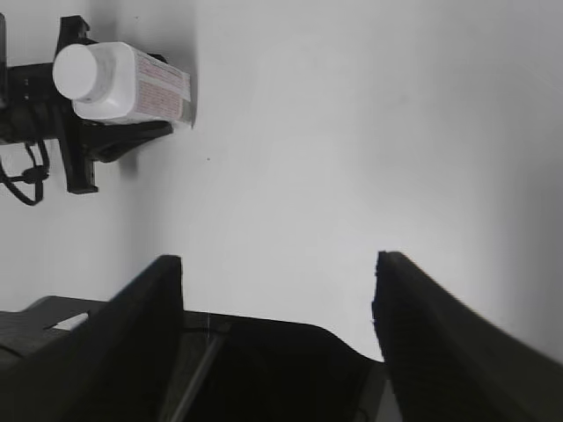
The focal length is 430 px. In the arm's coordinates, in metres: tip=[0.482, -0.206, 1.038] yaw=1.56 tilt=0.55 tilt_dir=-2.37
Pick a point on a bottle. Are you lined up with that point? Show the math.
Bottle: pixel (133, 83)
Spot straight below the gripper: (396, 211)
Gap right in the picture ≈ -0.177 m
Gap up in the picture ≈ 0.098 m
Picture right, in the arm's axes = (cos(yaw), sin(yaw)) = (cos(1.56), sin(1.56)) = (0.011, 1.000)
Picture up, in the arm's axes = (-sin(yaw), cos(yaw)) = (-1.000, 0.011)
Move = gap right · picture right + gap up · picture up = -0.177 · (0.011, 1.000) + 0.098 · (-1.000, 0.011) = (-0.100, -0.176) m
New position = tip + move = (0.482, -0.206) + (-0.100, -0.176) = (0.382, -0.382) m
Distance to move = √((-0.100)² + (-0.176)²) = 0.202 m
Lined up (within 0.02 m)? 0.202 ≥ 0.02, so no
